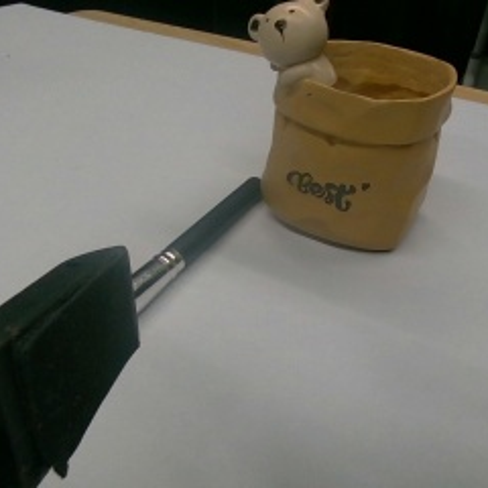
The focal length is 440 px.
Check whether the width of the small tan pot at 348,171 is under 130 mm.

Yes.

